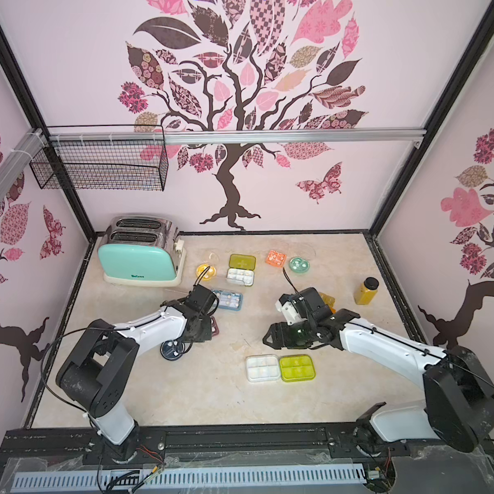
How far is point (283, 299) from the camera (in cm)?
83.5
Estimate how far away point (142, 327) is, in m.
0.542
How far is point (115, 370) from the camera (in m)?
0.458
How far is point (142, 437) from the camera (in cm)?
75.5
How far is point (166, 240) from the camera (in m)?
1.003
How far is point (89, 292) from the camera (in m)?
1.057
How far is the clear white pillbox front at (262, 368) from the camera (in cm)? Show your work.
True size ≈ 9.8 cm
Opposite edges: (245, 368), (279, 368)
Size in the image = 279 - 245 = 34 px
Focal length ≈ 300 px
Distance from the camera = focal length · true size / size in the image = 300 · 9.8 / 34 = 86.5 cm
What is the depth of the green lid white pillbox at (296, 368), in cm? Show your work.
True size ≈ 10.5 cm
Opposite edges: (278, 369), (314, 367)
Size in the image = √((314 - 278)² + (369 - 367)²) = 36 px
Distance from the camera = focal length · true size / size in the image = 300 · 10.5 / 36 = 87.5 cm
